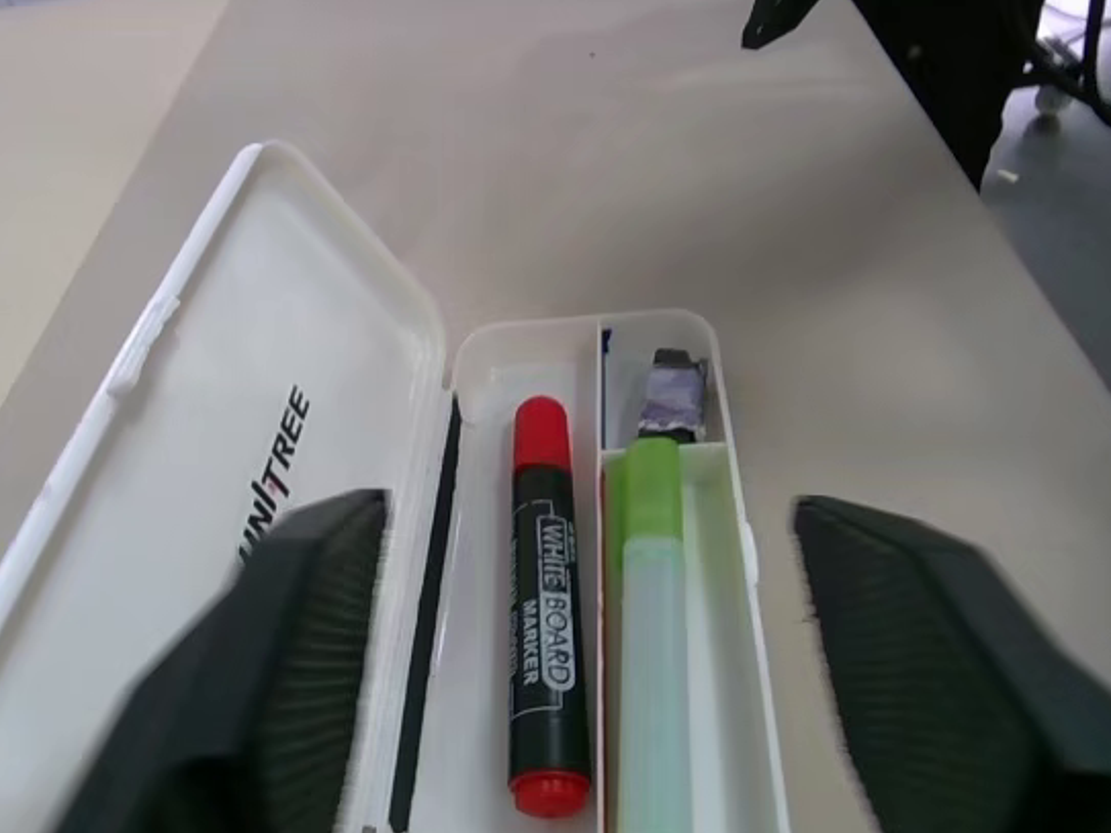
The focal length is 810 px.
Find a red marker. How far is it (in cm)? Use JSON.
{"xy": [547, 688], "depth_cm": 17.9}
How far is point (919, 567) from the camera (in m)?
0.07
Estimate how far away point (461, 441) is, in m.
0.26
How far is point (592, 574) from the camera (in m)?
0.21
